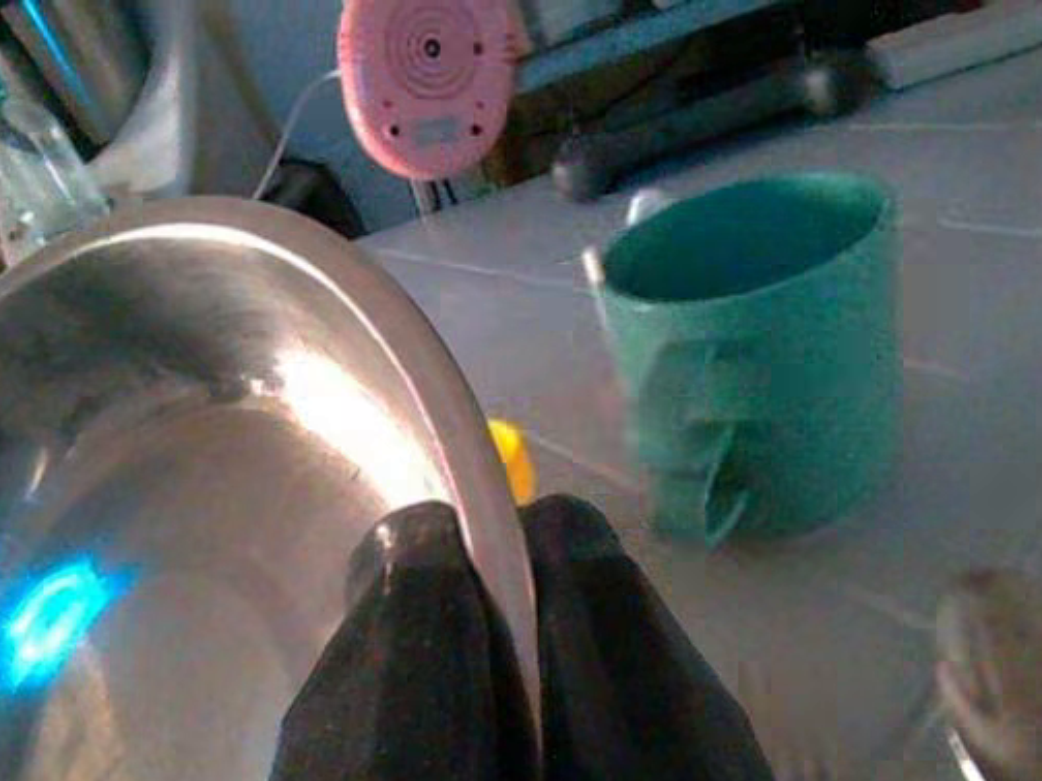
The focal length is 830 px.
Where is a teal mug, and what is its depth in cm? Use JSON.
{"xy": [751, 372], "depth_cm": 21.1}
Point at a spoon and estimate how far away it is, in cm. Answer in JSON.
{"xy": [1020, 705], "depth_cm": 18.6}
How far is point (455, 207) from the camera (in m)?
0.673
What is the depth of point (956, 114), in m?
0.468
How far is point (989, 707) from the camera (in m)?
0.188
